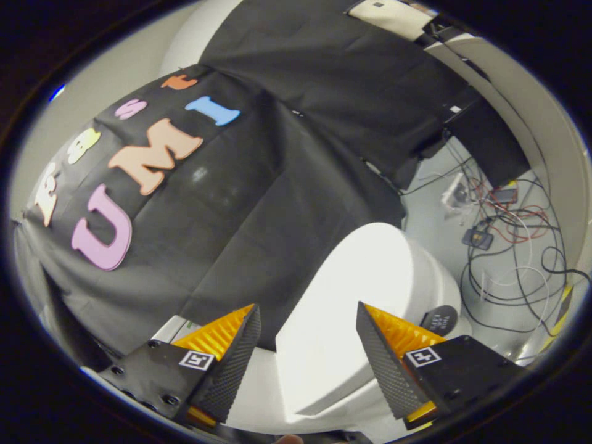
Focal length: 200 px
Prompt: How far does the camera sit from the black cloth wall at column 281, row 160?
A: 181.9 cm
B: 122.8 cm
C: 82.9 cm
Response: C: 82.9 cm

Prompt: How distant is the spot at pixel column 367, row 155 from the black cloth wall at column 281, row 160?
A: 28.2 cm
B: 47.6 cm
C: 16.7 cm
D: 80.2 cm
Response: B: 47.6 cm

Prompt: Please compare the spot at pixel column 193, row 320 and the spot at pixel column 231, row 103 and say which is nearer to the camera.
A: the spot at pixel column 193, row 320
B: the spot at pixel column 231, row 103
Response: A: the spot at pixel column 193, row 320

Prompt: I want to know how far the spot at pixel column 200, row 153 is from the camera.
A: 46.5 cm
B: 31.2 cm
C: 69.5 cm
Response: C: 69.5 cm

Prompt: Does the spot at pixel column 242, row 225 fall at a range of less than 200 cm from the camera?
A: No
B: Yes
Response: B: Yes

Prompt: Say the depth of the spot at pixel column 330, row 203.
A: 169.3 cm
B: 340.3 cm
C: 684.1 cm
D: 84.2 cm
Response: D: 84.2 cm

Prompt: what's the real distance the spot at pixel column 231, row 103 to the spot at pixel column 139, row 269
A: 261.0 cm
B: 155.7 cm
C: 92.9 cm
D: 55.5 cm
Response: C: 92.9 cm

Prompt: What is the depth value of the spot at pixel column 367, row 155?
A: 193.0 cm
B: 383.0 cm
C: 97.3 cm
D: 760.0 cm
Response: C: 97.3 cm

